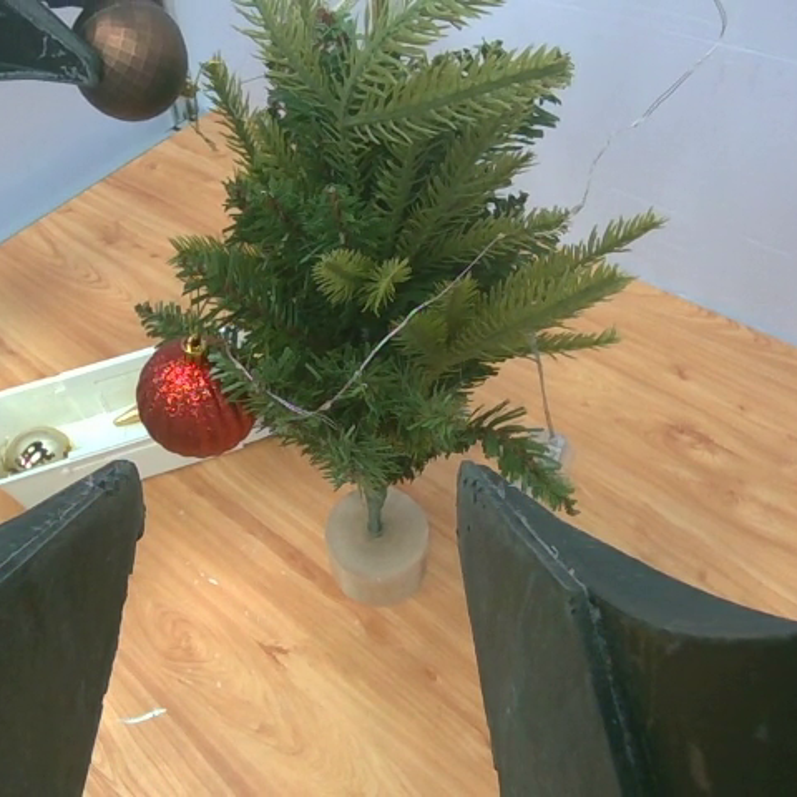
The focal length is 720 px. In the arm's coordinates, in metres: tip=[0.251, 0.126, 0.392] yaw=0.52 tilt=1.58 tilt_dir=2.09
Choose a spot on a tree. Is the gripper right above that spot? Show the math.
Tree: at (384, 241)
Going straight down, the gripper lands: below the picture
Error right in the picture ≈ 0.025 m
Error up in the picture ≈ 0.142 m
Picture right, in the arm's axes = (cos(yaw), sin(yaw)) = (cos(0.52), sin(0.52)) = (0.868, 0.497)
Picture up, in the arm's axes = (-sin(yaw), cos(yaw)) = (-0.497, 0.868)
Move = error right × picture right + error up × picture up = 0.025 × (0.868, 0.497) + 0.142 × (-0.497, 0.868) = (-0.049, 0.136) m
Goal = tip + move = (0.251, 0.126) + (-0.049, 0.136) = (0.202, 0.262) m
Length of the move = √((-0.049)² + 0.136²) = 0.145 m
Lined up (within 0.02 m)? 0.145 ≥ 0.02, so no
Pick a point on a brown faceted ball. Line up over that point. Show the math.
Brown faceted ball: at (130, 32)
Going straight down, the gripper lands: below the picture
Error right in the picture ≈ -0.068 m
Error up in the picture ≈ 0.198 m
Picture right, in the arm's axes = (cos(yaw), sin(yaw)) = (cos(0.52), sin(0.52)) = (0.868, 0.497)
Picture up, in the arm's axes = (-sin(yaw), cos(yaw)) = (-0.497, 0.868)
Move = error right × picture right + error up × picture up = -0.068 × (0.868, 0.497) + 0.198 × (-0.497, 0.868) = (-0.157, 0.138) m
Goal = tip + move = (0.251, 0.126) + (-0.157, 0.138) = (0.094, 0.264) m
Length of the move = √((-0.157)² + 0.138²) = 0.209 m
Lined up to begin with (within 0.02 m)? 0.209 ≥ 0.02, so no
